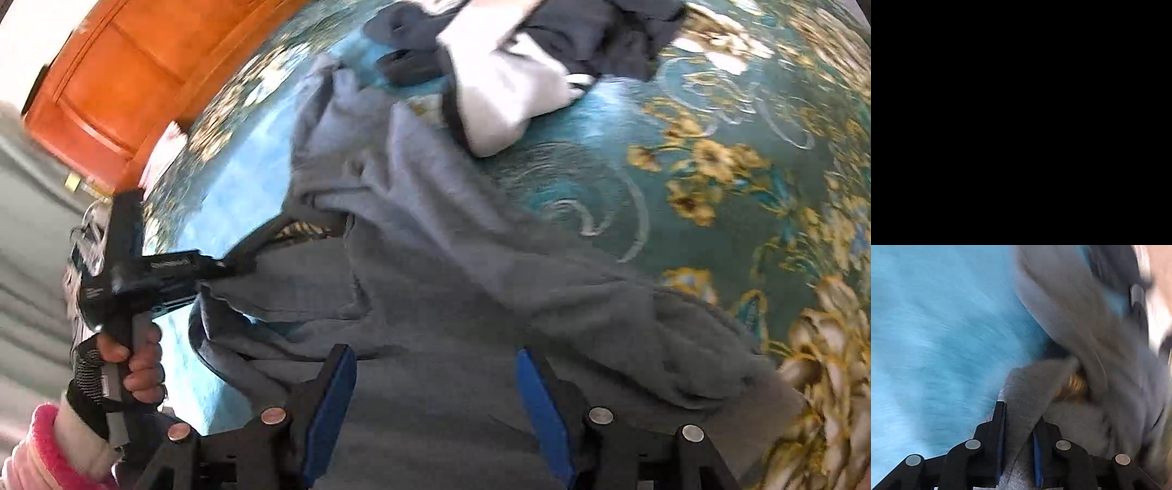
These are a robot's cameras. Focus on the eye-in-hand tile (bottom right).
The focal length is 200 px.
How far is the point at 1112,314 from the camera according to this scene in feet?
0.950

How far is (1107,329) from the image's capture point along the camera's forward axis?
26.7cm

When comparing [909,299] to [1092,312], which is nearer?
[909,299]

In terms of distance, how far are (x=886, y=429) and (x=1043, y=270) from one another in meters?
0.254

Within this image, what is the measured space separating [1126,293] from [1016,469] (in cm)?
35.3

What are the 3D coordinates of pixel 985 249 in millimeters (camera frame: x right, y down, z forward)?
(-43, -141, 200)

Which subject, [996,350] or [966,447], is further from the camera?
[996,350]

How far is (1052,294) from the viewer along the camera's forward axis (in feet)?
0.764

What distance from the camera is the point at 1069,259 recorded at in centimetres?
26.9

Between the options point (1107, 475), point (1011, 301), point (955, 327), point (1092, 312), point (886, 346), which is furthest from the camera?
point (1092, 312)

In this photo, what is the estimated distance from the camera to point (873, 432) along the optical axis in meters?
0.115

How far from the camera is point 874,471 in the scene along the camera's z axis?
10.7cm

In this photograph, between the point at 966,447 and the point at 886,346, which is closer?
the point at 966,447

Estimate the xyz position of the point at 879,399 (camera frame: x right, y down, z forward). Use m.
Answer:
(-0.112, 0.028, 0.123)

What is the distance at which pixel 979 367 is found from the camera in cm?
17.3

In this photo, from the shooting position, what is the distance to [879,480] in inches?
4.21

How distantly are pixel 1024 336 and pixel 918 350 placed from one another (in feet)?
0.357

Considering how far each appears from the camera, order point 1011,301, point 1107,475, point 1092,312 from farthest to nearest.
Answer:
point 1092,312 > point 1011,301 > point 1107,475

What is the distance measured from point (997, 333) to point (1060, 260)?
168 mm

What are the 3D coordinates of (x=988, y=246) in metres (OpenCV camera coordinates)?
(-0.040, -0.147, 0.203)

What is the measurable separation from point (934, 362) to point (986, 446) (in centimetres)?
9.9

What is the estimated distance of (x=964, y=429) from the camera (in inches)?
6.14
